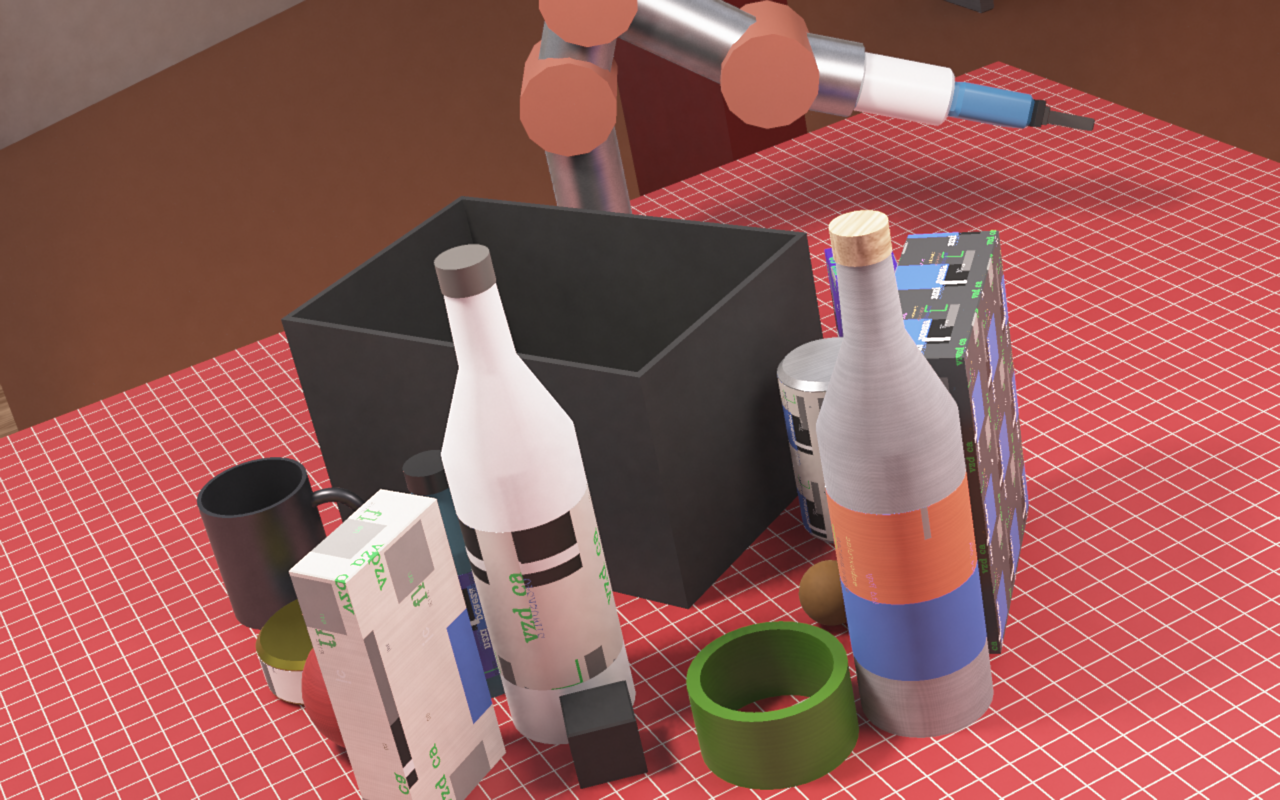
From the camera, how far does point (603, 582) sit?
3.805ft

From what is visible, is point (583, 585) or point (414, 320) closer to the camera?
point (583, 585)

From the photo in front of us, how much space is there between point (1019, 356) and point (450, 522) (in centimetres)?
50.3

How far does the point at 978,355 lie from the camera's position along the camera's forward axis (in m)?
1.129

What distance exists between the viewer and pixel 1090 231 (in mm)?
1643

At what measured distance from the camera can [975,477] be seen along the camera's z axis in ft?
3.684

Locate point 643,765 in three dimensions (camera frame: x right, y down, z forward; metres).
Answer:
(0.002, 0.207, 1.142)

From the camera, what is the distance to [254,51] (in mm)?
5045

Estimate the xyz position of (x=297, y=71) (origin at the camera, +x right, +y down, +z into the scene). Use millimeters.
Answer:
(-822, -789, 4837)

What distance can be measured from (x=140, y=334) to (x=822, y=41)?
7.712 feet

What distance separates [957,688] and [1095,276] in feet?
1.819

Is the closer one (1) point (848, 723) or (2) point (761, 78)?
(1) point (848, 723)

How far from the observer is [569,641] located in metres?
1.150

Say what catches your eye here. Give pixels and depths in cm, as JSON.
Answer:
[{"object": "mug", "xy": [265, 533], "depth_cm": 131.4}, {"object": "bottle", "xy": [899, 506], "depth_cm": 105.4}]

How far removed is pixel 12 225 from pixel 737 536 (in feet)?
10.816

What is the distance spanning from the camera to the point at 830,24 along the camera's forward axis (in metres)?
4.423

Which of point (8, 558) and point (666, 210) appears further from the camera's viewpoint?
point (666, 210)

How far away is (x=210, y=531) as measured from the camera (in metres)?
1.326
